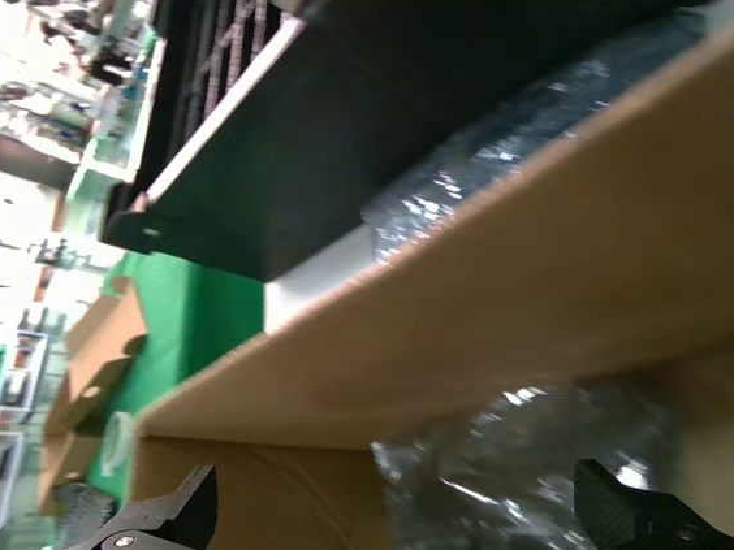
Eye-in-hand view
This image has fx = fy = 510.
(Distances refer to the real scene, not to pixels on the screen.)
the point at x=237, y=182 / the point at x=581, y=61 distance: 23.5 centimeters
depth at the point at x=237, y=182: 36.6 centimeters
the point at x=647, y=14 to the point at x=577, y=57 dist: 3.7 centimeters
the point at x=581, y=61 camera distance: 27.0 centimeters
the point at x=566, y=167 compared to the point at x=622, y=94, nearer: The point at x=566, y=167
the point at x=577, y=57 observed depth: 27.2 centimeters
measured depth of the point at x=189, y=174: 35.4 centimeters
